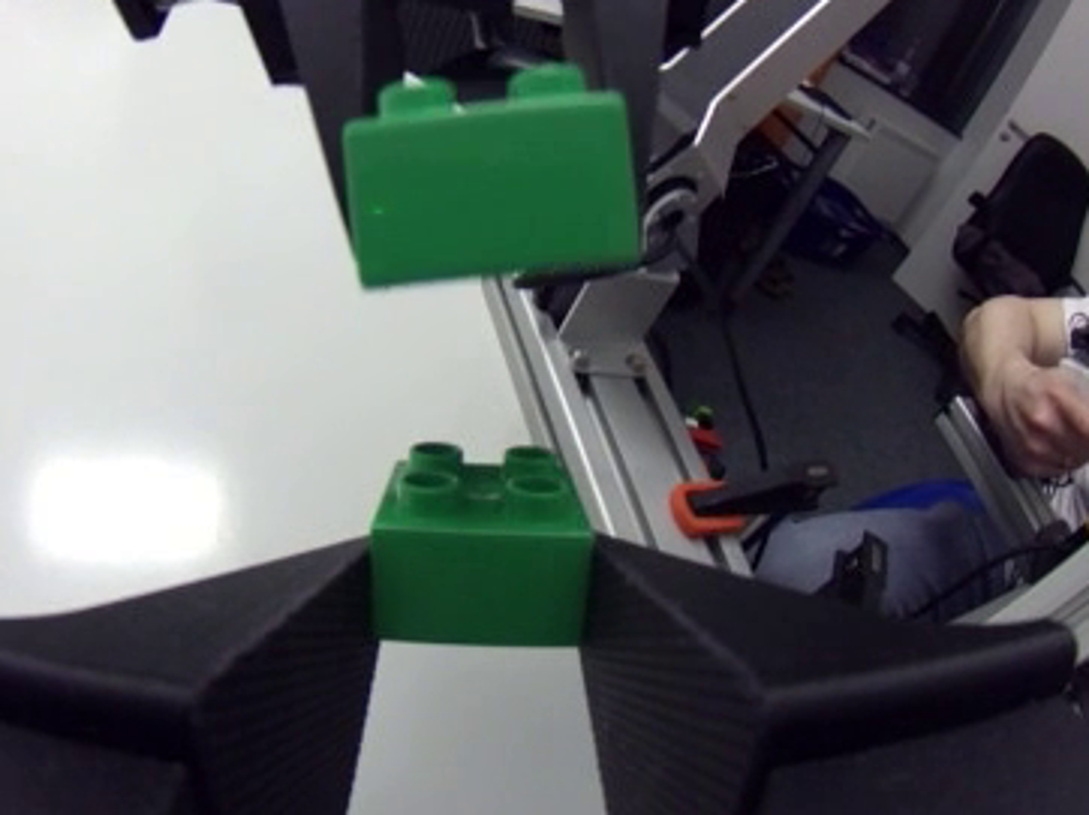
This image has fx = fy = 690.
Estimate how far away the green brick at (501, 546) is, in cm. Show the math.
Physical size ≈ 3.1 cm
Edge pixels: (371, 542), (590, 549)
Apparent size = √((590 − 371)² + (549 − 542)²) = 219 px
Distance from the camera = focal length × physical size / apparent size = 690 × 3.1 / 219 = 9.8 cm
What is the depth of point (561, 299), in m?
0.394
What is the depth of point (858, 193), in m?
2.746
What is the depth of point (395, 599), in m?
0.095
